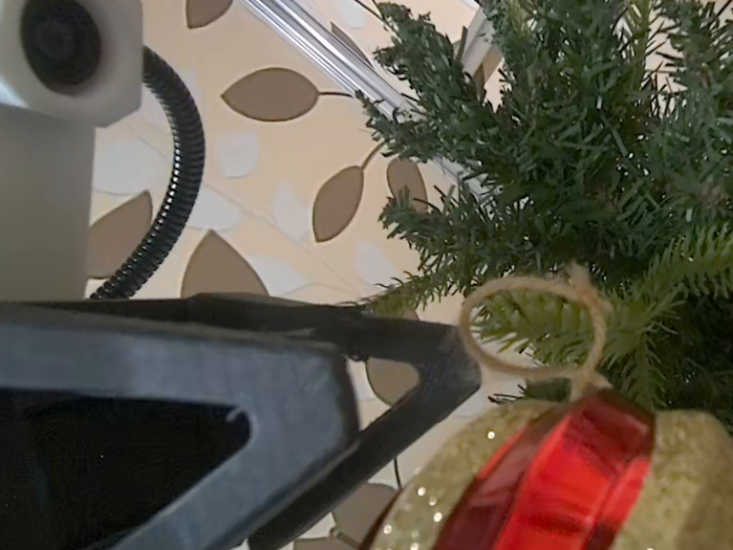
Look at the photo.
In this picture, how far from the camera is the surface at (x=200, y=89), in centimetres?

95.1 centimetres.

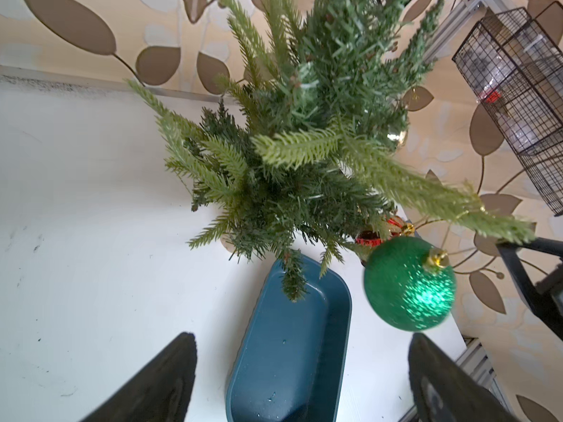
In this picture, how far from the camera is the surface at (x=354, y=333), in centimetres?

46.6 centimetres.

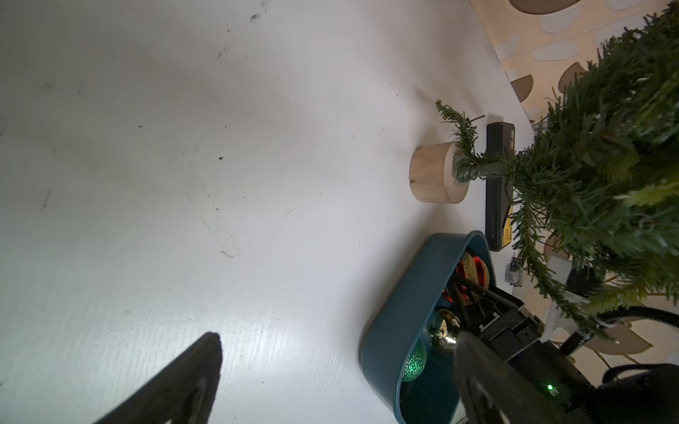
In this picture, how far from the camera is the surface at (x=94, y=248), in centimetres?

13.6 centimetres.

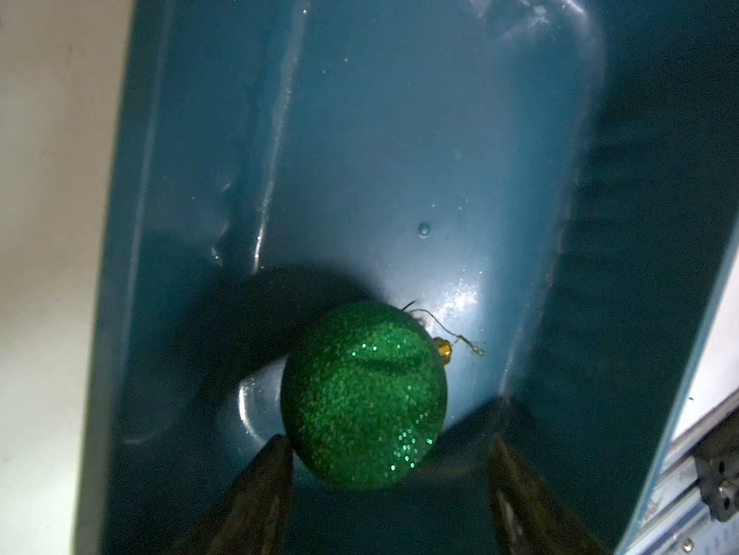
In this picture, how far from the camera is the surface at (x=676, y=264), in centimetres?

10.3 centimetres.

